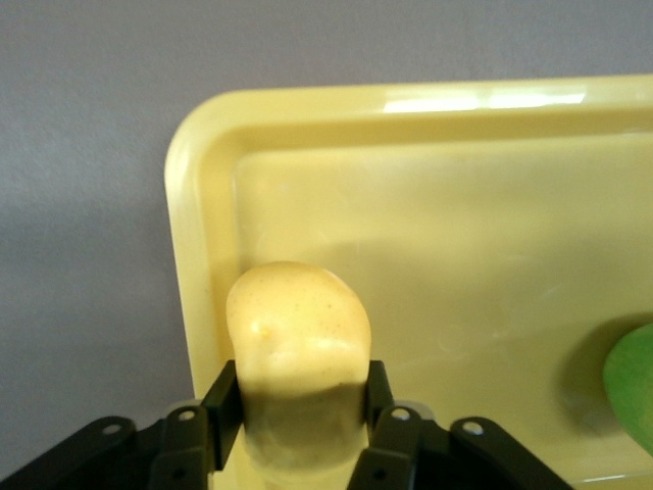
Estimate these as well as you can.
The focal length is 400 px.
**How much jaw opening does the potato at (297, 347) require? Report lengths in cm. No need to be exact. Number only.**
5

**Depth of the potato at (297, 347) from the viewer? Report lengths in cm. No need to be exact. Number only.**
13

